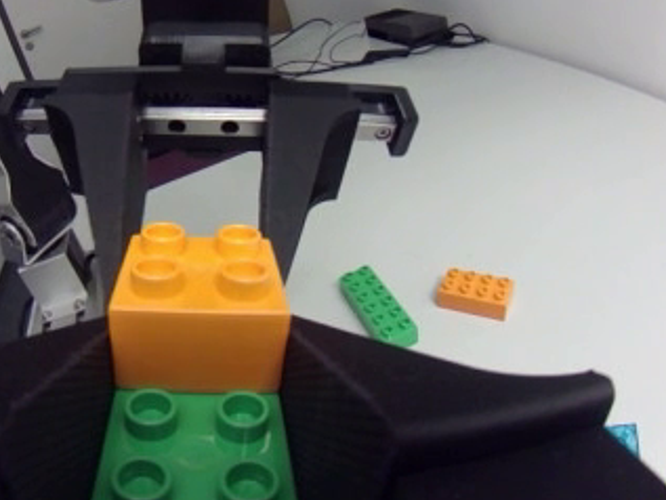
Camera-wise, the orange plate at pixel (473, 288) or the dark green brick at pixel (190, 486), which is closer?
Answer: the dark green brick
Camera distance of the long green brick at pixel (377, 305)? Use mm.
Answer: roughly 405 millimeters
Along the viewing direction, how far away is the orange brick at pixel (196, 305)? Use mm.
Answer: roughly 81 millimeters
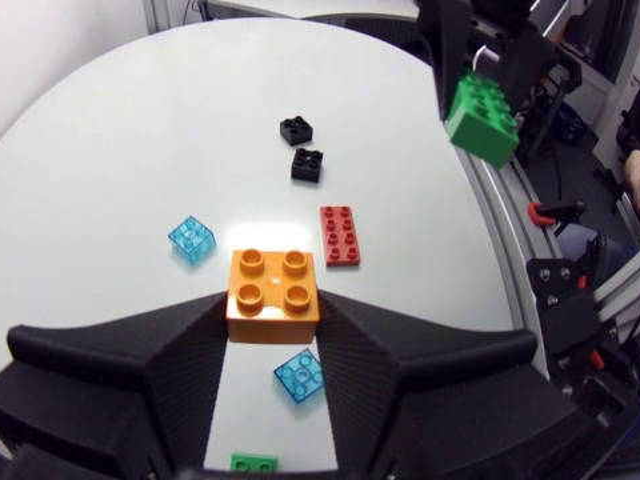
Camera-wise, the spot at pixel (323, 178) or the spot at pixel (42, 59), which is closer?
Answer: the spot at pixel (323, 178)
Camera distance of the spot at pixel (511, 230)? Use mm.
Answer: roughly 280 millimeters
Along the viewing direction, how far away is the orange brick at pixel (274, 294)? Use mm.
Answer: roughly 105 millimeters
